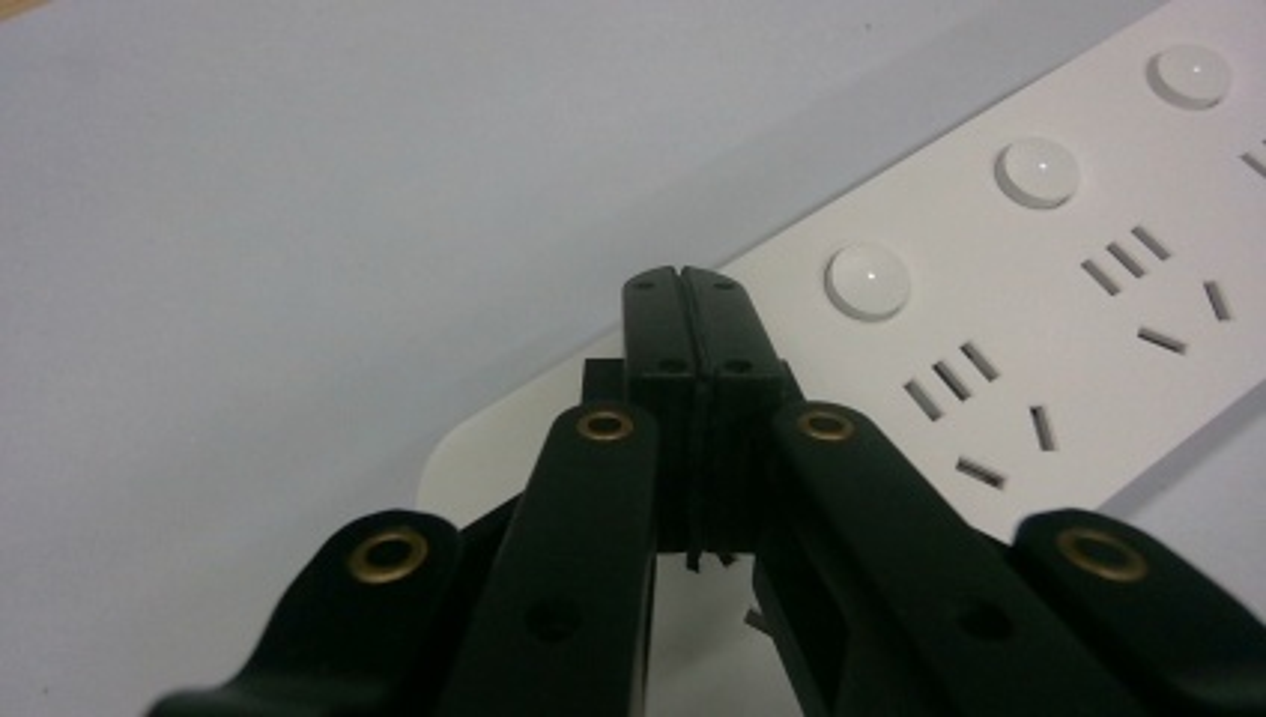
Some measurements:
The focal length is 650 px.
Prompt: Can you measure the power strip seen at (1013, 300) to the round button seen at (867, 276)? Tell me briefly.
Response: About 2.6 cm, straight-line.

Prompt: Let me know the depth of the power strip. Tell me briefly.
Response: Depth: 11.4 cm.

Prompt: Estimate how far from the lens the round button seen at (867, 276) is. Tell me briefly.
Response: Roughly 11.4 cm from the viewpoint.

